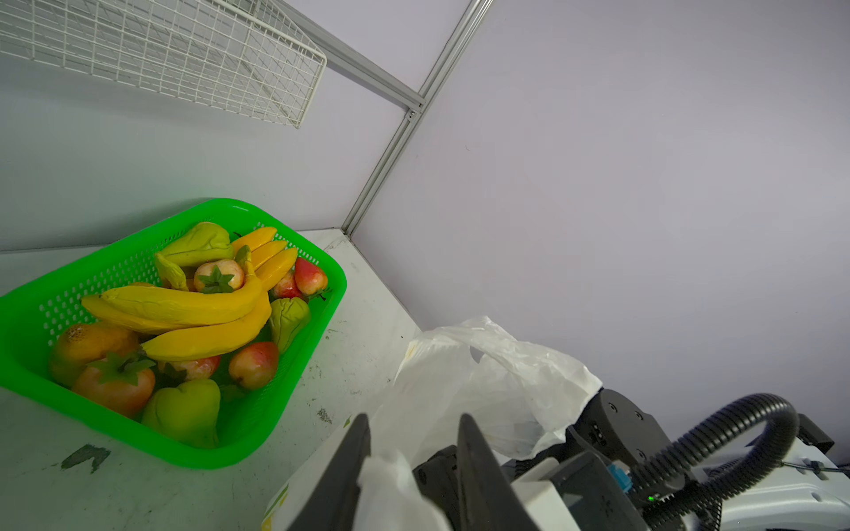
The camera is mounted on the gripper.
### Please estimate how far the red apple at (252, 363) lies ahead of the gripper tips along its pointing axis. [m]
0.245 m.

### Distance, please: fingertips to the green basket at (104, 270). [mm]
435 mm.

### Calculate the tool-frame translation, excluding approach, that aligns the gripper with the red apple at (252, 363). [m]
Left by 0.219 m, down by 0.209 m.

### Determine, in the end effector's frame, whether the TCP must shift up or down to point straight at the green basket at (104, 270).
Down.

